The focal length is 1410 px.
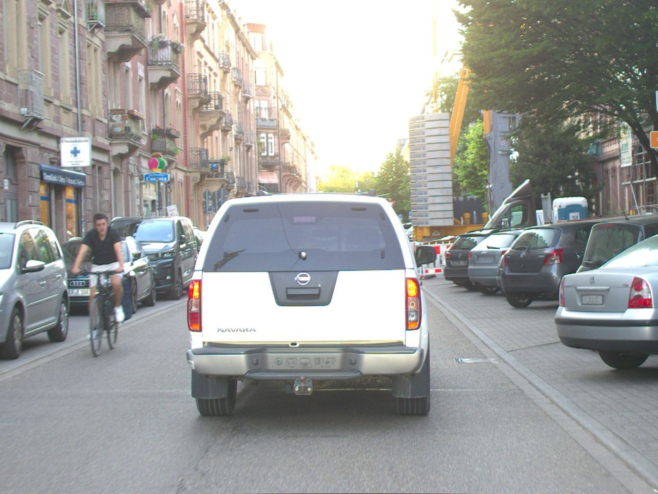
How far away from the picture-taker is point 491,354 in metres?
17.4

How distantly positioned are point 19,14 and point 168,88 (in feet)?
82.0

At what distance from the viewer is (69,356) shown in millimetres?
16983

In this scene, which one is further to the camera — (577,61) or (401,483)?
(577,61)

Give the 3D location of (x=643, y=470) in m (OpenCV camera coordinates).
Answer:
(1.95, 1.37, 8.71)

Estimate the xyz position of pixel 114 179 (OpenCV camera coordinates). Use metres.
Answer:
(-6.72, -2.11, 44.34)

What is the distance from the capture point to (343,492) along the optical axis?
26.4 ft

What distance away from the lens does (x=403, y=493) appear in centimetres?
795

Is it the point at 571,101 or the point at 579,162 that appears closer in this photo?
the point at 571,101

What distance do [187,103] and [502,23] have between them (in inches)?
1150

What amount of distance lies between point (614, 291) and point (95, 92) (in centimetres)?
3000

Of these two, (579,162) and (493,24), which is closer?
(493,24)

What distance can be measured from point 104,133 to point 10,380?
93.0 feet

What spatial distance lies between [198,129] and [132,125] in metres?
20.3

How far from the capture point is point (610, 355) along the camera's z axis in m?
14.4

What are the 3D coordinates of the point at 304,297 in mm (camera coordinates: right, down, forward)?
(-172, 356, 10069)

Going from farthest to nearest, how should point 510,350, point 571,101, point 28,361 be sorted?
point 571,101, point 510,350, point 28,361

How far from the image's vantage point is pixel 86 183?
41302mm

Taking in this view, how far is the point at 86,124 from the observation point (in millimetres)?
40450

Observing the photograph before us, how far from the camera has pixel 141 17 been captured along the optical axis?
152 ft

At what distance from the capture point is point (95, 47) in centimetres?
4146

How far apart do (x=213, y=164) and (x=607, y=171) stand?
19.1 metres

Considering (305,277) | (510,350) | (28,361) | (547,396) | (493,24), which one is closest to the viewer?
(305,277)
